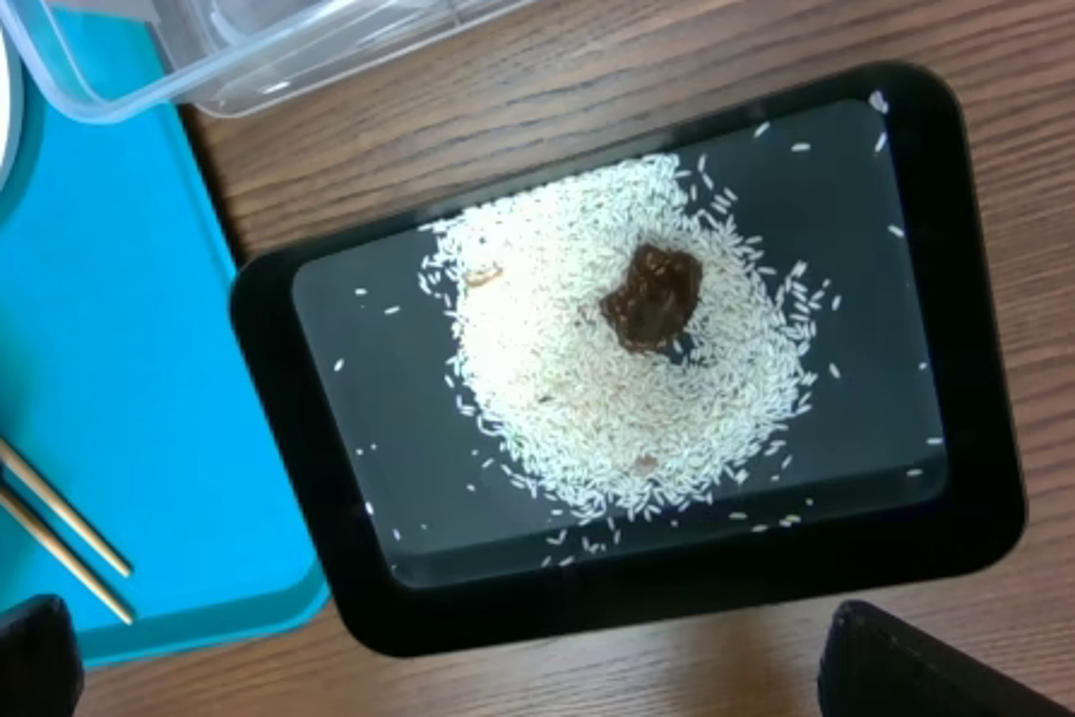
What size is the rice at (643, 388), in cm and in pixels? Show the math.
Actual size: about 14.7 cm
Endpoints: (578, 177), (679, 506)
Size in the image = sqrt((679 - 578)^2 + (506 - 177)^2) = 344 px
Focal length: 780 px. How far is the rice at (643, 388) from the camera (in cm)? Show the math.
Distance from the camera = focal length * actual size / size in the image = 780 * 14.7 / 344 = 33.3 cm
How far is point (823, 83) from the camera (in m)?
0.277
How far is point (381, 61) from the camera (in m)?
0.316
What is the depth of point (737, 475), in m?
0.329
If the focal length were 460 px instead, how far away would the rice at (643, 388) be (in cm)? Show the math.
Distance from the camera = focal length * actual size / size in the image = 460 * 14.7 / 344 = 19.7 cm
